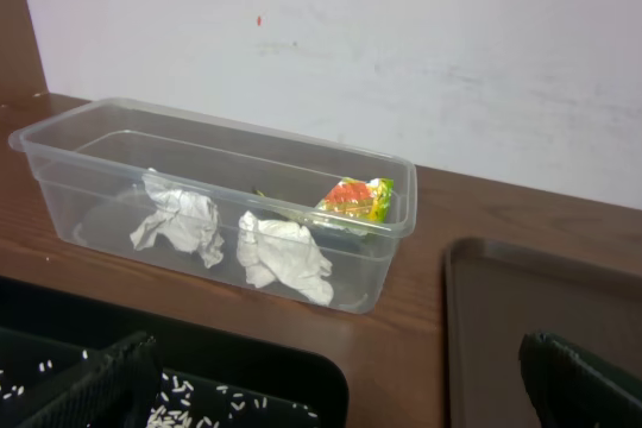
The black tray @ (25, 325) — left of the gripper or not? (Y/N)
Y

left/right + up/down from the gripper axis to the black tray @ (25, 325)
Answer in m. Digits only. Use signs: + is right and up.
[-0.210, -0.107]

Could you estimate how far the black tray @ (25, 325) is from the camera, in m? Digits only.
0.256

